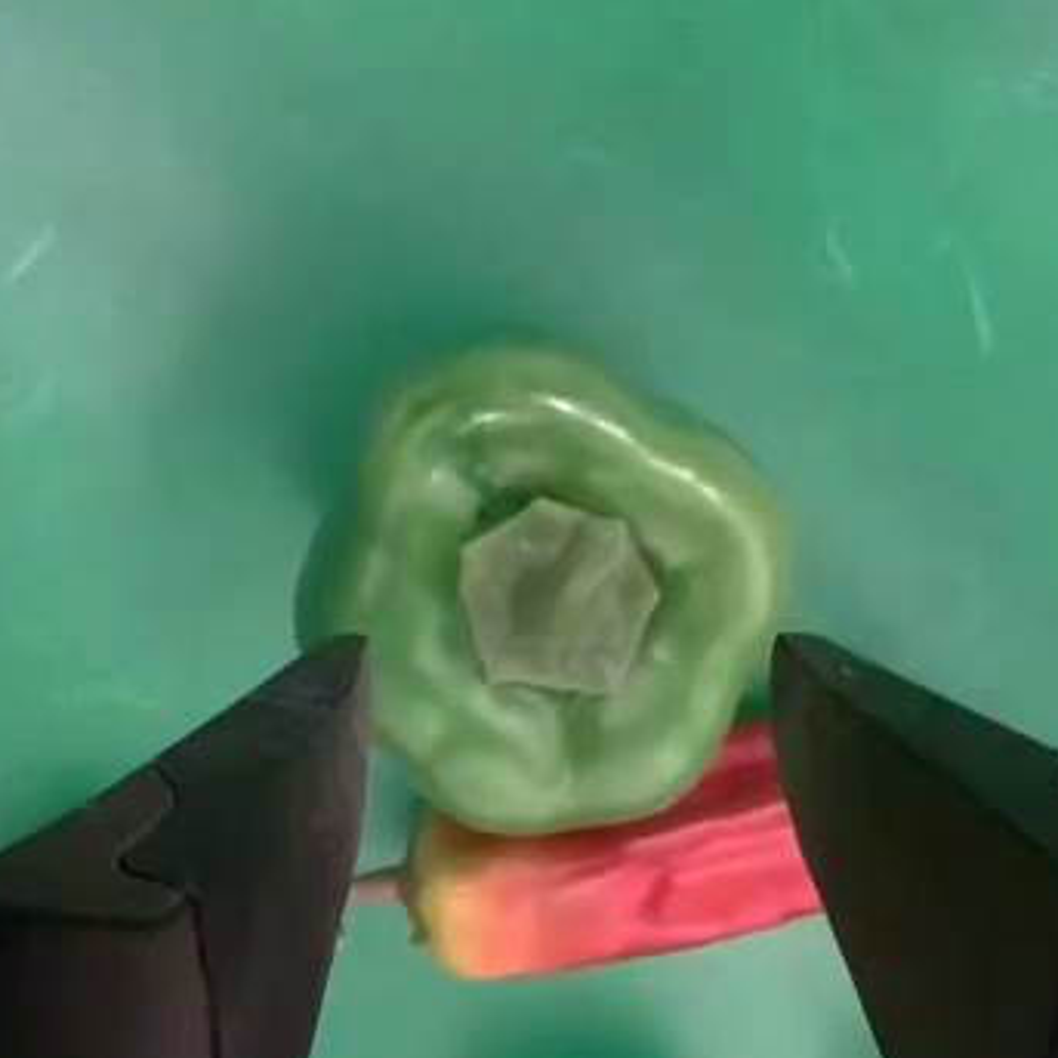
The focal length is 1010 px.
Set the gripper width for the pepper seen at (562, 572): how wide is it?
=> Best guess: 62 mm.
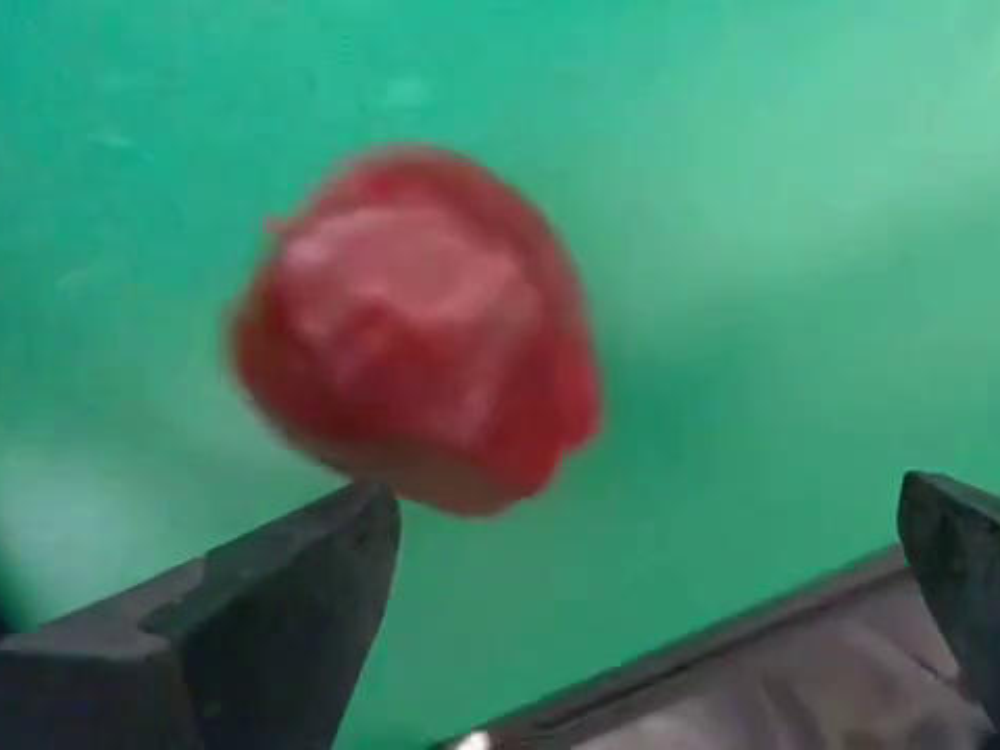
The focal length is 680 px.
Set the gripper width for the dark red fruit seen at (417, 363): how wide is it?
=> Best guess: 73 mm.
